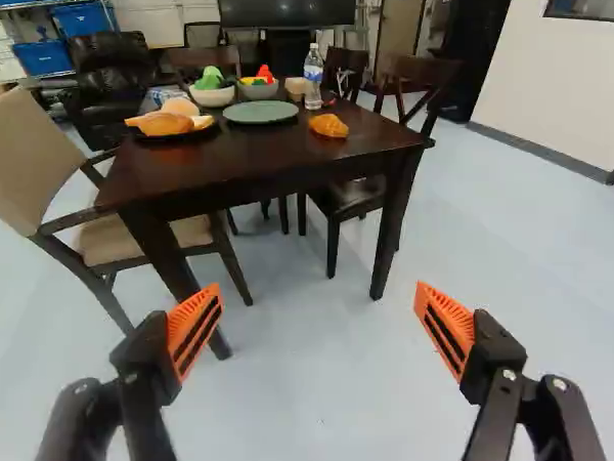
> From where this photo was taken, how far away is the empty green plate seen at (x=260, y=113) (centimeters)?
Approximately 86.3 cm.
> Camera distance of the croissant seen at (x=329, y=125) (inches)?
Approximately 26.5 in.
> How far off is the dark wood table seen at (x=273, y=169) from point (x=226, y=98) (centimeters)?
Approximately 58.5 cm.
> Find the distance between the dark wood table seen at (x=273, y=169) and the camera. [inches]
Approximately 21.5 in.
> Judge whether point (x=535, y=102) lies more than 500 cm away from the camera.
No.
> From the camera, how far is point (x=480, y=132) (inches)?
Approximately 110.8 in.
